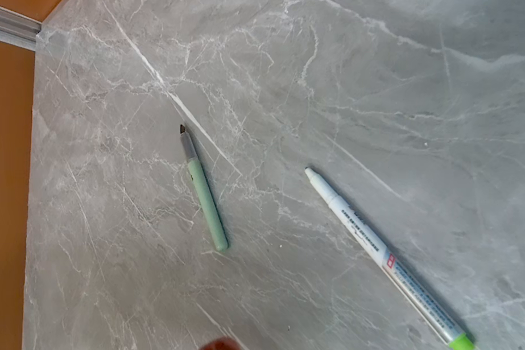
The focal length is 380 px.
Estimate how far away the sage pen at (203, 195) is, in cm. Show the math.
True span ≈ 12.0 cm
Endpoints: (180, 126), (223, 251)
Apparent span = √((223 − 180)² + (251 − 126)²) = 132 px
Depth = focal length × true span / apparent span = 380 × 12.0 / 132 = 34.5 cm
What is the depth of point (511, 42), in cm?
19.1
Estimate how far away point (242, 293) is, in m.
0.299
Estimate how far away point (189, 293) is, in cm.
34.4
